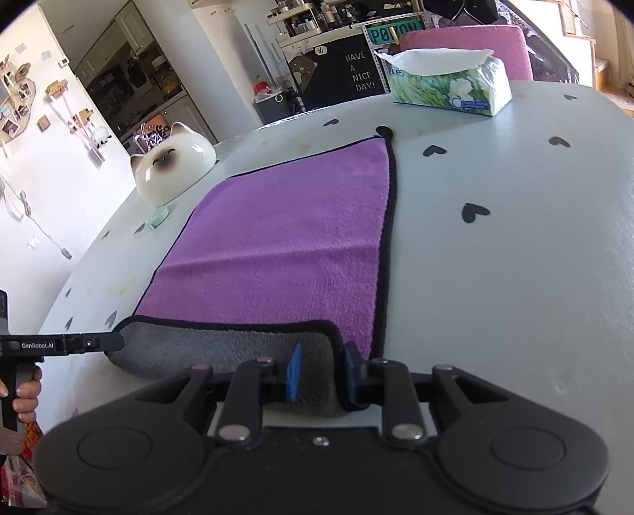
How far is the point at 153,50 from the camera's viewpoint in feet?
5.284

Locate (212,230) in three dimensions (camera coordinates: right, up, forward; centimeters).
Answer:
(-13.5, 5.4, 33.8)

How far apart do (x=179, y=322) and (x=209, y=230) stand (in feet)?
0.445

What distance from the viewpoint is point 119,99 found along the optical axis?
7.543ft

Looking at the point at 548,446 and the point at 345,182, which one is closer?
the point at 548,446

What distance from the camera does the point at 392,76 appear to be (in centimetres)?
36.2

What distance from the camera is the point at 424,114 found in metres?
0.356

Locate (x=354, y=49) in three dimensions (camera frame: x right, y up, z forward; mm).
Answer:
(196, 1439, 1470)

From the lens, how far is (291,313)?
0.698 ft

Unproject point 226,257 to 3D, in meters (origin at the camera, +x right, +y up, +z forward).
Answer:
(-0.099, 0.018, 0.290)

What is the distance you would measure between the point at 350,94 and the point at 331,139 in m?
1.733

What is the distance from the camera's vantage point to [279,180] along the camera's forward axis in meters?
0.354

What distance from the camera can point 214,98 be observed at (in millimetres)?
1886

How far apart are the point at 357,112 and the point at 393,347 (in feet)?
1.349

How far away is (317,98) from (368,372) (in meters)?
2.189

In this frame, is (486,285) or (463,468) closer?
(463,468)

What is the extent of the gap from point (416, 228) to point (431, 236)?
0.015 metres

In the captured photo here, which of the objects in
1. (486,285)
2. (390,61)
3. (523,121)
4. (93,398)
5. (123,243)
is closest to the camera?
(486,285)

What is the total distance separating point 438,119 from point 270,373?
1.248 feet

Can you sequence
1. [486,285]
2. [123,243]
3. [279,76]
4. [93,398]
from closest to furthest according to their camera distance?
[486,285] < [93,398] < [123,243] < [279,76]

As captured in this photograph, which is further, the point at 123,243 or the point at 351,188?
the point at 123,243

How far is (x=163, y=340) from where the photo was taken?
0.234m

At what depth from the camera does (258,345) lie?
0.638ft
